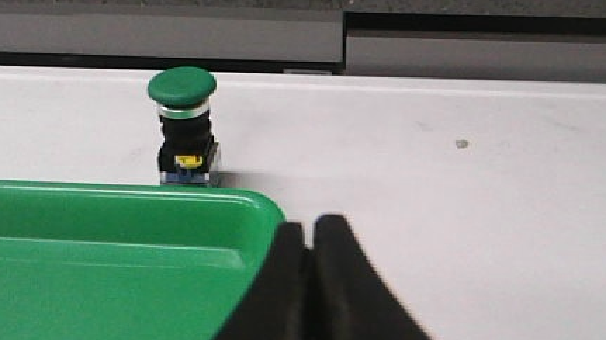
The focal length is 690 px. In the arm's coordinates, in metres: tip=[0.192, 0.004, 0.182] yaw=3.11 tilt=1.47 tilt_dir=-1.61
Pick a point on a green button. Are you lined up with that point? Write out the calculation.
Green button: pixel (182, 121)
Where the gripper would land if it went straight down: below the picture
Error right in the picture ≈ -0.073 m
Error up in the picture ≈ 0.243 m
Picture right, in the arm's axes = (cos(yaw), sin(yaw)) = (cos(3.11), sin(3.11)) = (-1.000, 0.032)
Picture up, in the arm's axes = (-sin(yaw), cos(yaw)) = (-0.032, -1.000)
Move = error right × picture right + error up × picture up = -0.073 × (-1.000, 0.032) + 0.243 × (-0.032, -1.000) = (0.065, -0.245) m
Goal = tip + move = (0.192, 0.004) + (0.065, -0.245) = (0.257, -0.241) m
Length of the move = √(0.065² + (-0.245)²) = 0.253 m
Lined up (within 0.02 m)? 0.253 ≥ 0.02, so no
